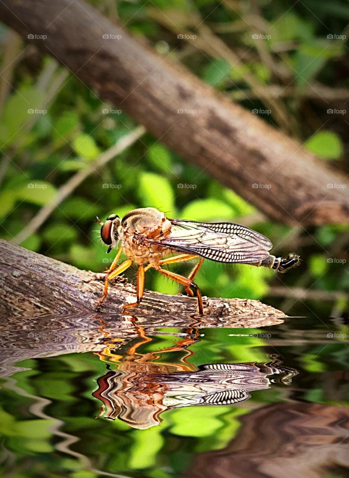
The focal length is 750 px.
Quick one: depth of the robber fly at pixel x=184, y=240? [meters] Reply in plain English.
That's 0.089 metres.

Work out how long the robber fly at pixel x=184, y=240 is. [meters] Reply in plain English.
0.023 metres.

